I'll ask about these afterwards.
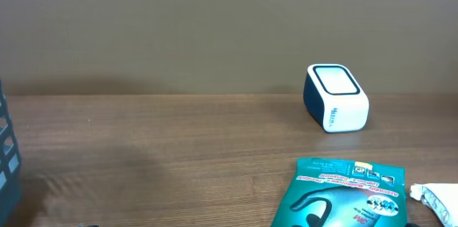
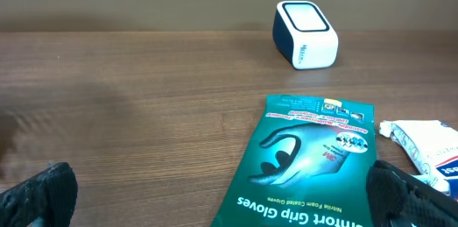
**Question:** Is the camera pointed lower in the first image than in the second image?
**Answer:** no

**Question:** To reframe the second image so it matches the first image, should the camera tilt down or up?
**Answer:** up

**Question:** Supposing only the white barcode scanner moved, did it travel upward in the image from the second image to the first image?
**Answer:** no

